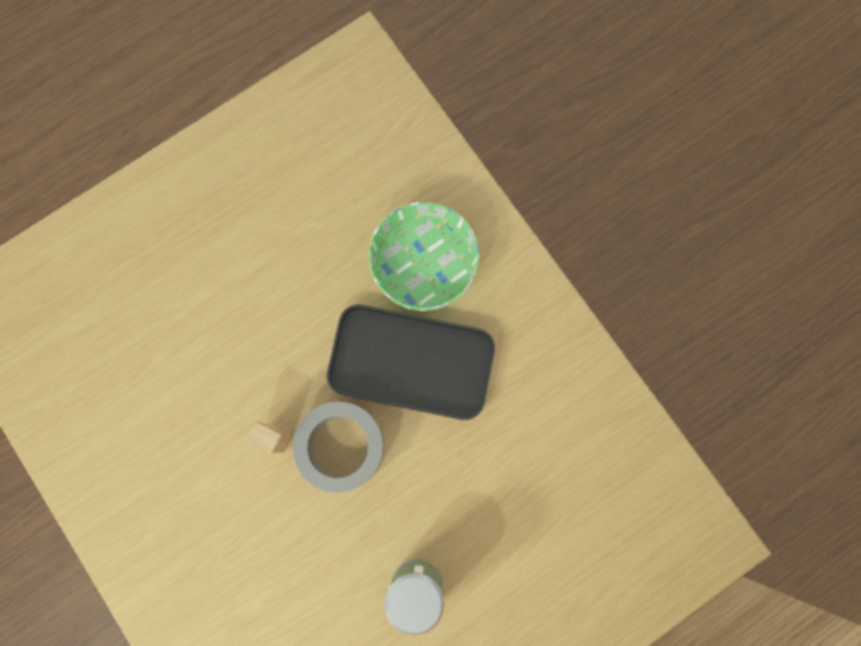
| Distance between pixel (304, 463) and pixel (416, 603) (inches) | 8.6 inches |
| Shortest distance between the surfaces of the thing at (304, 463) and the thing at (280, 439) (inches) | 0.4 inches |
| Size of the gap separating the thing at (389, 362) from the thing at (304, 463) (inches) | 0.4 inches |
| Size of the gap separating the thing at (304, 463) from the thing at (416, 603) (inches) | 4.3 inches |
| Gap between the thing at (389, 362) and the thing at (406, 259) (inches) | 0.3 inches |
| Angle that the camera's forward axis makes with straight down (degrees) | 9° |
